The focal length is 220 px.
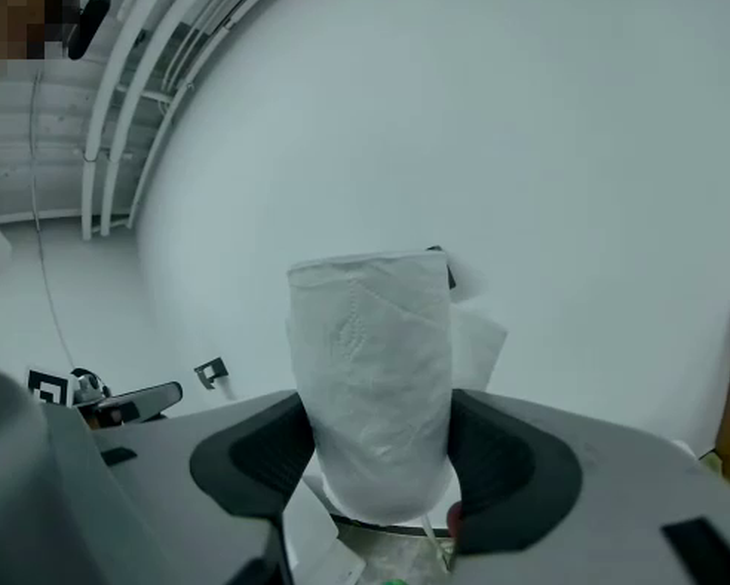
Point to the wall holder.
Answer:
(451, 281)

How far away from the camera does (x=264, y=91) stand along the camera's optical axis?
62.9 cm

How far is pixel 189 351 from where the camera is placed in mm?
1359

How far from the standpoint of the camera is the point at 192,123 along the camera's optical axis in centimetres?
89.9

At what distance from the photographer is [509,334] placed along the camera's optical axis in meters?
0.464

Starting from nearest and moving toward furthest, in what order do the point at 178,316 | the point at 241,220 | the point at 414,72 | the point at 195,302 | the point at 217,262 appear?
the point at 414,72 → the point at 241,220 → the point at 217,262 → the point at 195,302 → the point at 178,316

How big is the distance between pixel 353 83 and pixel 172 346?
2192mm

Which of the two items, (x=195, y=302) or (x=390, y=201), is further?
(x=195, y=302)

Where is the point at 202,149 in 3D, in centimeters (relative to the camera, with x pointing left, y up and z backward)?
(83.6, 70.8, -86.9)

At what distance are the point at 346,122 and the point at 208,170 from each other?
0.784 metres

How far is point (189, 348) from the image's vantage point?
134.3cm

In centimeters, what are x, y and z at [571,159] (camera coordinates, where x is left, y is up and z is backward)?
(-43.4, 27.2, -31.5)

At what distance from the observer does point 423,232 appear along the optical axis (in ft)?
1.637

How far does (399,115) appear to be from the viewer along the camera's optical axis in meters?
0.455

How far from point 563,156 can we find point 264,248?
0.898 meters

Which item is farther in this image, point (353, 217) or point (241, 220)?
point (241, 220)

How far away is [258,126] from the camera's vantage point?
670 mm

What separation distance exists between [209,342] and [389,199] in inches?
48.79

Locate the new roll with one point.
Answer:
[370,380]
